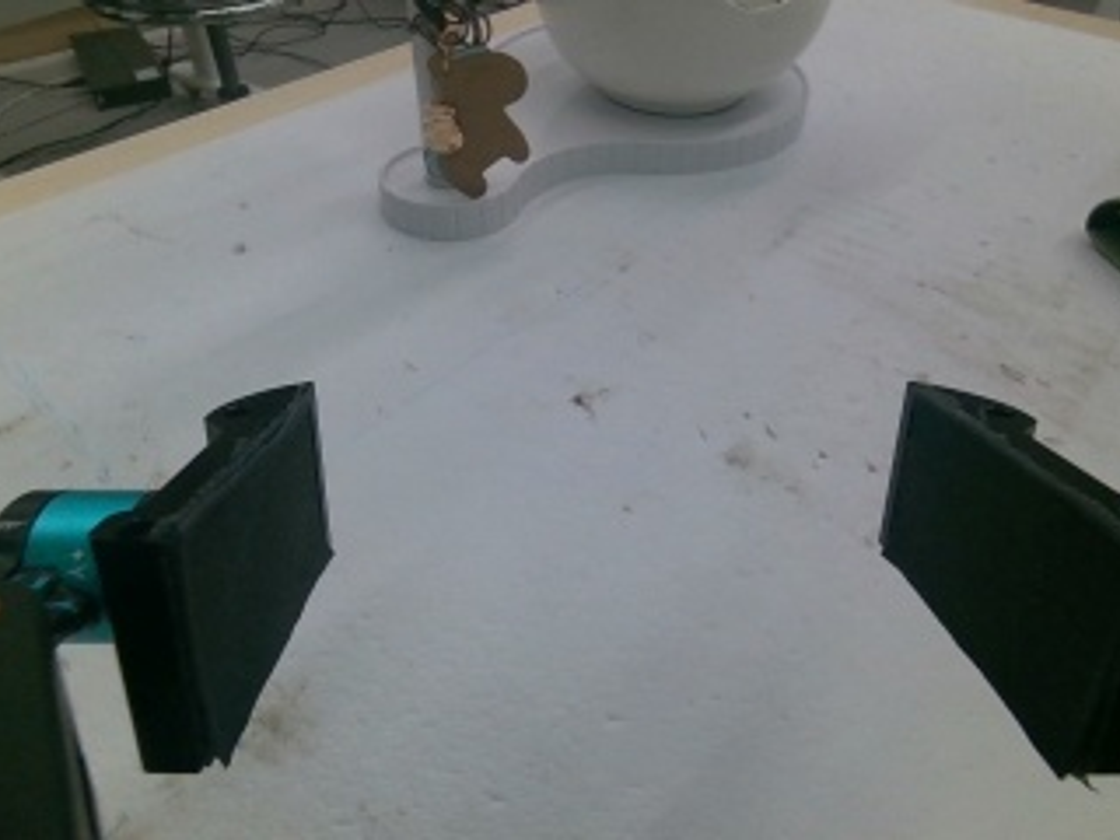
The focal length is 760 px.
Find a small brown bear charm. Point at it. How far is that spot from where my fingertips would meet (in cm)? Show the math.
Where the fingertips would meet: pixel (604, 470), depth ~ 11.4 cm
Small brown bear charm: pixel (481, 78), depth ~ 27.0 cm
Ahead = object depth - fingertip depth = 27.0 - 11.4 = 15.6 cm
Right of the fingertips ~ -3.0 cm
Down from the fingertips ~ -12.9 cm
Total distance = sqrt(ahead**2 + right**2 + down**2) = sqrt(15.6**2 + (-3.0)**2 + (-12.9)**2) = 20.5 cm
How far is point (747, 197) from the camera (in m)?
0.34
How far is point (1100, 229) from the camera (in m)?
0.31
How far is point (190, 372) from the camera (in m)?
0.25
